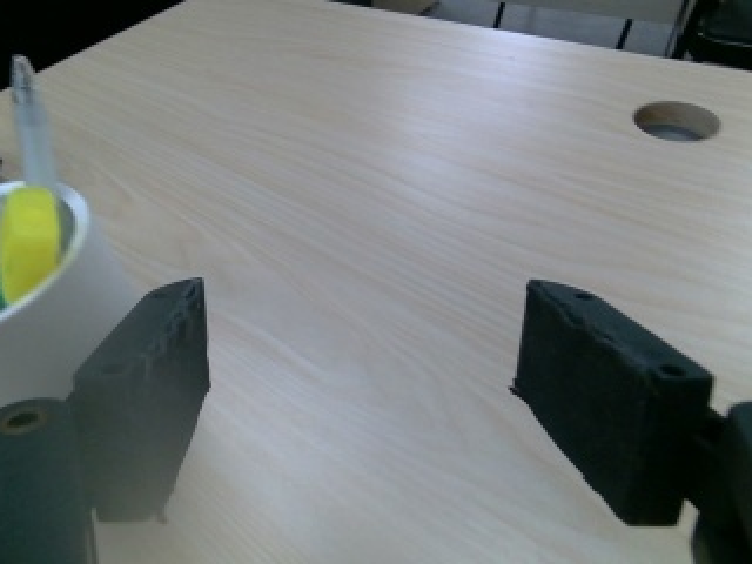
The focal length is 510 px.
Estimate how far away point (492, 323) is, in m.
0.25
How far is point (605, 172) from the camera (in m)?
0.31
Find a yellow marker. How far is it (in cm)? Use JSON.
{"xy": [31, 219], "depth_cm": 16.2}
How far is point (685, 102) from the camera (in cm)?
34.8
